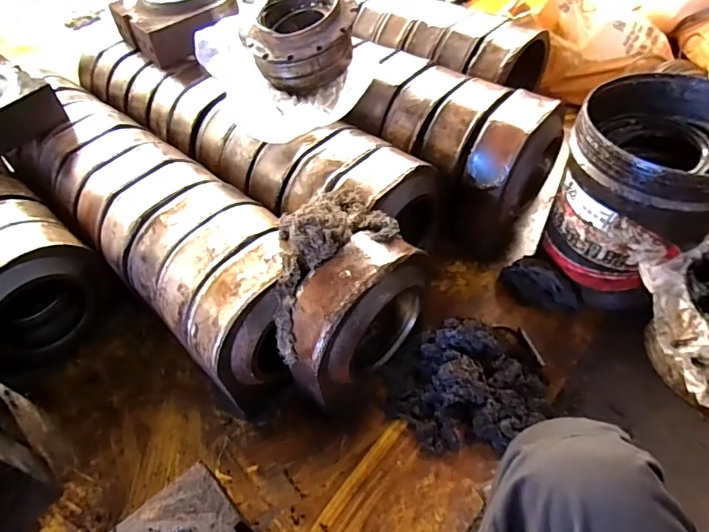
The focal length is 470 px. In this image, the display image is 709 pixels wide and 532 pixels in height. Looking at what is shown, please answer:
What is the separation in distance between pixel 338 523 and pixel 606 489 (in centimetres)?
53.3

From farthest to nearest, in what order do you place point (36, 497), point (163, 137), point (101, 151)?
point (163, 137) → point (101, 151) → point (36, 497)

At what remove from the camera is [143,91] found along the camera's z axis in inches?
47.50

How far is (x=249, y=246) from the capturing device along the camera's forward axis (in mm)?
781

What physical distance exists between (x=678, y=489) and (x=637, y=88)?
717 mm

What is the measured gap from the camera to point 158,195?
889 millimetres

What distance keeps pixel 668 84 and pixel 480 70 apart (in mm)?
408

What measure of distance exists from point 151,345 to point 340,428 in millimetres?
464

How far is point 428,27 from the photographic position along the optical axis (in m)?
1.24

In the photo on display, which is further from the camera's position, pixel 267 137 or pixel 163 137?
pixel 163 137

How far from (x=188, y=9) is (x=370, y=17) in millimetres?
500

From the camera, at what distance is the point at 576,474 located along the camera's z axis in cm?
37.3

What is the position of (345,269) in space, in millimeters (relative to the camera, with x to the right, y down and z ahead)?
(-16, 4, 738)

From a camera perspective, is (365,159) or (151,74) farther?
(151,74)

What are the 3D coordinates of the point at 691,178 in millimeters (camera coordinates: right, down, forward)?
(504, -132, 742)

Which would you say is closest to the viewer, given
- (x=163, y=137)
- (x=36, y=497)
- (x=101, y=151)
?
(x=36, y=497)

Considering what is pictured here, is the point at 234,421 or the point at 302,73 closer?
the point at 234,421

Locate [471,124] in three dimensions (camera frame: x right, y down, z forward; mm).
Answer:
(239, -293, 982)

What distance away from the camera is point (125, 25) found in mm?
1246

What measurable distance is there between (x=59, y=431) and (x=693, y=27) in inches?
82.95

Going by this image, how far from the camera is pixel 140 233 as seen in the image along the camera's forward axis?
0.84 metres

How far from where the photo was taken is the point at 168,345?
101.2cm

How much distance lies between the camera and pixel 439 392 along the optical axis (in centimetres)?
86.7
